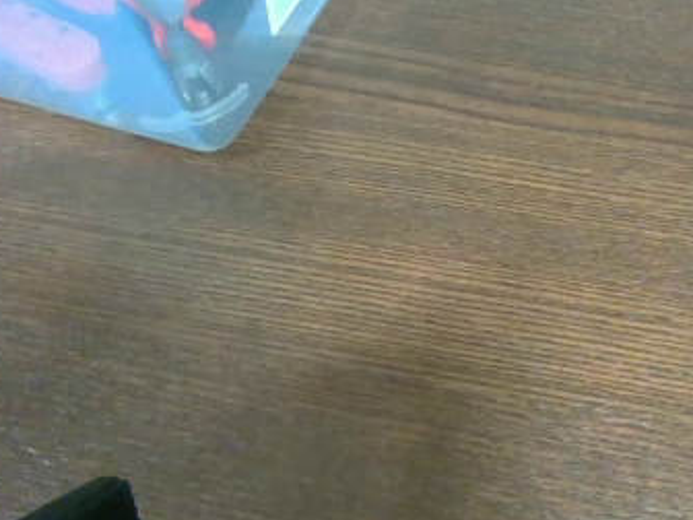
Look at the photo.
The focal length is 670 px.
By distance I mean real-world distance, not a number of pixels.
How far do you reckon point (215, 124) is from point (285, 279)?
64mm

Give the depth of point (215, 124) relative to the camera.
242mm

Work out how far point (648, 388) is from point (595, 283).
37mm

